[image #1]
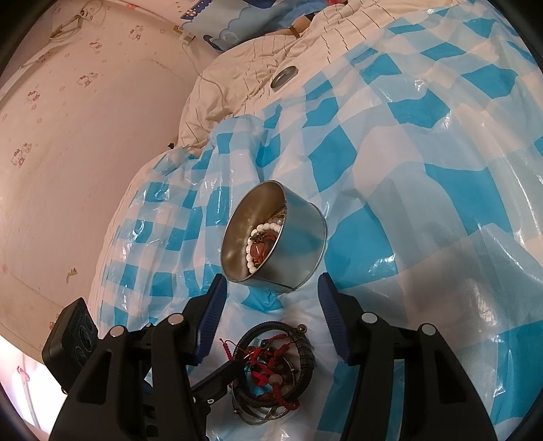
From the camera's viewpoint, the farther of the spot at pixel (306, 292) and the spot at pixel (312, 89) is the spot at pixel (312, 89).
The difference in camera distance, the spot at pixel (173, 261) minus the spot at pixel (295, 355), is 24.4 centimeters.
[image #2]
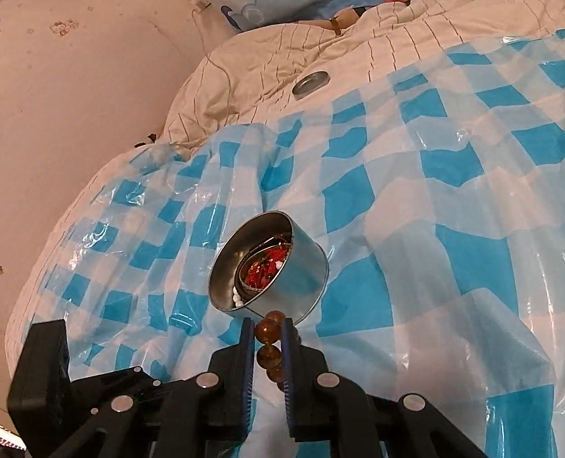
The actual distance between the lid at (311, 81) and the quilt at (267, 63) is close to 28.2 centimeters.
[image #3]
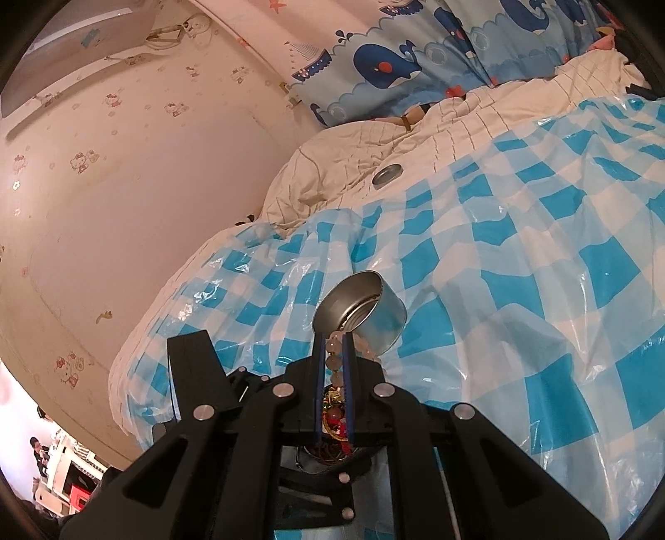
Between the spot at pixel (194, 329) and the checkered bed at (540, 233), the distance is 59.4 centimeters.
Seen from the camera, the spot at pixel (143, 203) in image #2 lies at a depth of 49.6 centimeters.
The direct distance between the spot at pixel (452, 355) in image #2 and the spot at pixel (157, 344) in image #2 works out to 30.3 centimeters.
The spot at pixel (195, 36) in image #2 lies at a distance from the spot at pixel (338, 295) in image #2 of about 127.2 centimeters.
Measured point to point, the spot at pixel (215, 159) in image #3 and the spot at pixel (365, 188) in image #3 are 72.2 centimeters apart.
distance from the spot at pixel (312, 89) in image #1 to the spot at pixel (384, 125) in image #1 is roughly 27.0 centimeters
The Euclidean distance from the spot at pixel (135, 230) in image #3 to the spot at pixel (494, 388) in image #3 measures 105.9 centimeters.
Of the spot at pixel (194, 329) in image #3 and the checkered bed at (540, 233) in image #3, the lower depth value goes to the checkered bed at (540, 233) in image #3.
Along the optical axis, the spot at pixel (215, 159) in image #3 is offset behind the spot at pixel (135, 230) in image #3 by 25.4 centimeters.
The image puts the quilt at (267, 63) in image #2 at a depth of 78.7 centimeters.
